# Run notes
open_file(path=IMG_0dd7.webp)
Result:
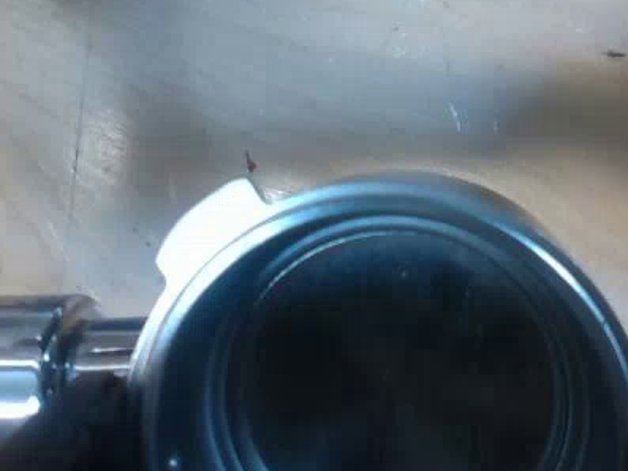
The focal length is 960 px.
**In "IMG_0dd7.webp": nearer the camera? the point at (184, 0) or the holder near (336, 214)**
The holder near (336, 214)

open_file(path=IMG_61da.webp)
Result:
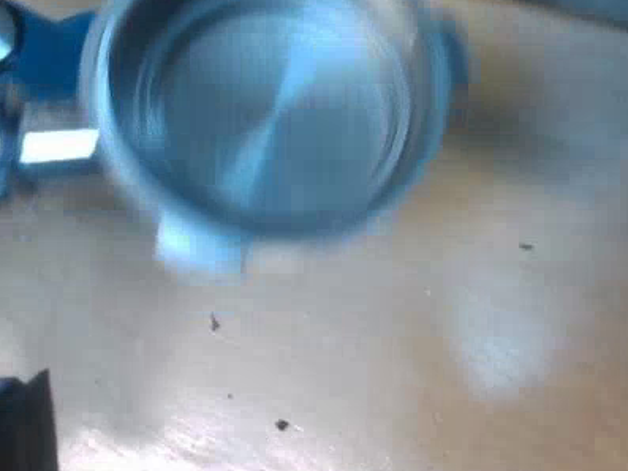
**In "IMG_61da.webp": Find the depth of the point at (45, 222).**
Approximately 33 cm

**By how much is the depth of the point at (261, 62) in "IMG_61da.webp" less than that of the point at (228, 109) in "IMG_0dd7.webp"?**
9 cm

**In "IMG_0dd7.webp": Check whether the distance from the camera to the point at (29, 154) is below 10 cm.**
No

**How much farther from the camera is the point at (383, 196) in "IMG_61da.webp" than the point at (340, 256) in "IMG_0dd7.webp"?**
5 cm

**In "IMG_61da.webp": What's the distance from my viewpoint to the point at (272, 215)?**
Approximately 18 cm

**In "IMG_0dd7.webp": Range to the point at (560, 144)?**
Approximately 23 cm

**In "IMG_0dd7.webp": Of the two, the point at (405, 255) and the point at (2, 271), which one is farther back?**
The point at (2, 271)

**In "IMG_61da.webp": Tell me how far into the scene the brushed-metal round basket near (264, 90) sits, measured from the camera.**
Approximately 18 cm

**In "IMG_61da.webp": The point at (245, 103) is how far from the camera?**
Approximately 18 cm

